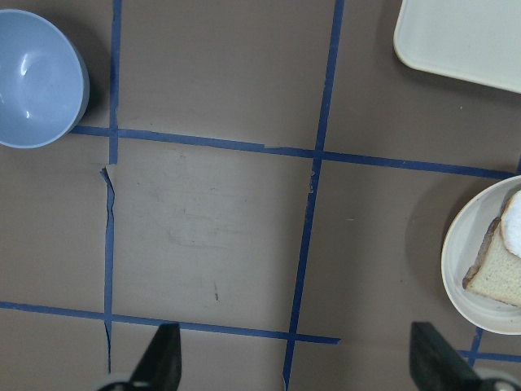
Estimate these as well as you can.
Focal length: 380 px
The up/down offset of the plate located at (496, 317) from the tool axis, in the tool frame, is 5.0 in down.
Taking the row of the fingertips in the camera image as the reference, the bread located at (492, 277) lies above it.
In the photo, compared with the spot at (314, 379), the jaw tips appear higher.
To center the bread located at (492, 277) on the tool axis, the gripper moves 10.3 in right and 2.8 in down.
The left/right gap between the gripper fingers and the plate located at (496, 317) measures 11.0 in right.
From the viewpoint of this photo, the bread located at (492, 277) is 17.8 in away.
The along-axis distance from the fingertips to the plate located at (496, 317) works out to 11.8 in.
